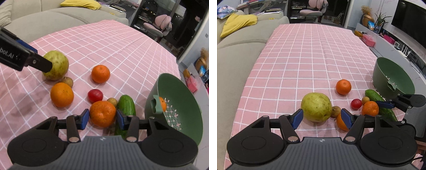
In this image, the depth of the big green pear at (316, 106) is roughly 6.7 in.
The actual distance between the point at (274, 78) and the big green pear at (316, 106) is close to 7.0 in.
Depth comparison of the point at (254, 118) and the point at (274, 78): the farther is the point at (274, 78).
